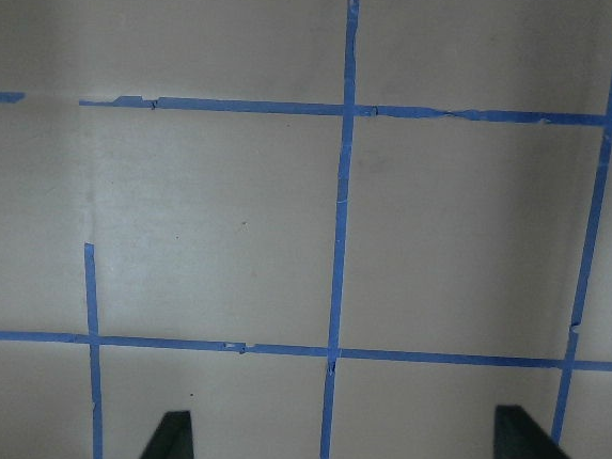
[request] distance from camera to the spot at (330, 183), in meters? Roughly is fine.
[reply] Maybe 0.47 meters.
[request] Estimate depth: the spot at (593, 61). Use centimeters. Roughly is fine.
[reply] 44 centimeters, roughly.
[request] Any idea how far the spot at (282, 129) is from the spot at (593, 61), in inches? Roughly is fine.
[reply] They're about 11 inches apart.
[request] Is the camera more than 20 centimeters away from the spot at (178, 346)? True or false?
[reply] True
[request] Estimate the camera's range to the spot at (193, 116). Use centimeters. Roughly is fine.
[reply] Maybe 46 centimeters.
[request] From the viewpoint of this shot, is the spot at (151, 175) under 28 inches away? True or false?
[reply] True
